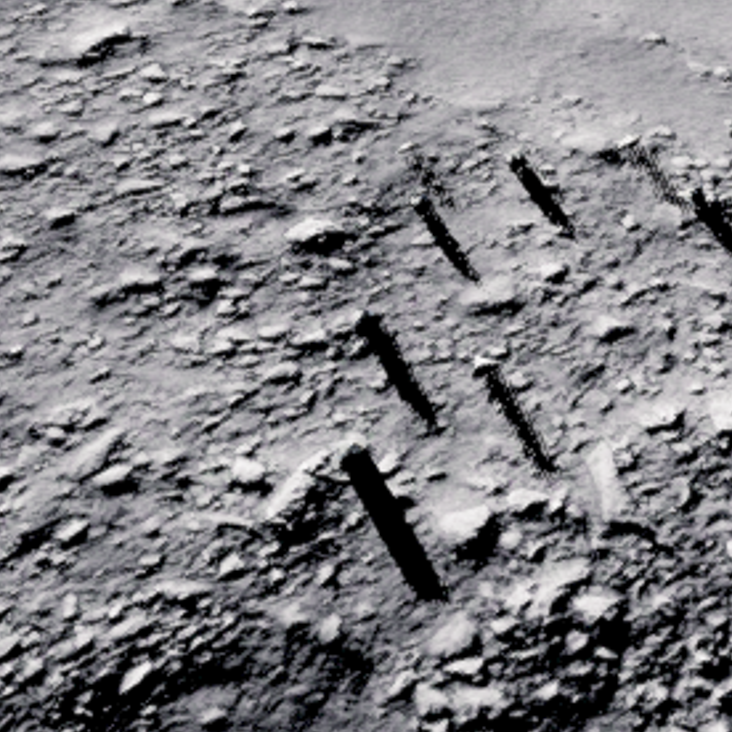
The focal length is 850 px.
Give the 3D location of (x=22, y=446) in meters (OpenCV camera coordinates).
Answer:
(-0.49, 0.12, 1.32)

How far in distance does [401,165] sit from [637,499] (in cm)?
87

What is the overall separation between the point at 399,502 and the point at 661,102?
1.18m

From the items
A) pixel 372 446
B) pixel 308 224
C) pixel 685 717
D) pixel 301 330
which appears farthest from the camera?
pixel 308 224

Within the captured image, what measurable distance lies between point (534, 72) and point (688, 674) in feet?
4.65

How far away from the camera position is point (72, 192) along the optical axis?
1.72m

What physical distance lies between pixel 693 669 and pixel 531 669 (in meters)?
0.21

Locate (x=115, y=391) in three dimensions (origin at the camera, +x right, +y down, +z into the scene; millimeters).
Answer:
(-373, 44, 1381)

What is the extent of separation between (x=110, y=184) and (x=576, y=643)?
1229 mm

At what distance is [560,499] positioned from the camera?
46.7 inches

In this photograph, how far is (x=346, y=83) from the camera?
1.94 metres

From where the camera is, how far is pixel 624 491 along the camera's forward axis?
1.19m

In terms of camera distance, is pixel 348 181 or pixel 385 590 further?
pixel 348 181

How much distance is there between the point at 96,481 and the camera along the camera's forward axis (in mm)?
1269

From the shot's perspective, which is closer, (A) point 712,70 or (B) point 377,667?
(B) point 377,667

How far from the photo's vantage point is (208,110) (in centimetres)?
189

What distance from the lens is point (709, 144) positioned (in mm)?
1739

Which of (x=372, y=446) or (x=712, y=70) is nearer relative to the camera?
(x=372, y=446)

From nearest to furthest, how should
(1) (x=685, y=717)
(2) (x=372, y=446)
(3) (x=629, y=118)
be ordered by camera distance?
(1) (x=685, y=717), (2) (x=372, y=446), (3) (x=629, y=118)

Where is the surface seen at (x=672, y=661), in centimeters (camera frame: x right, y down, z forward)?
(39, 38, 101)

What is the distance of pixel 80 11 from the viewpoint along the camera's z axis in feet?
7.17

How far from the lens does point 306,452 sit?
128 cm

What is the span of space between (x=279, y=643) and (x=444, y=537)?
0.84 feet
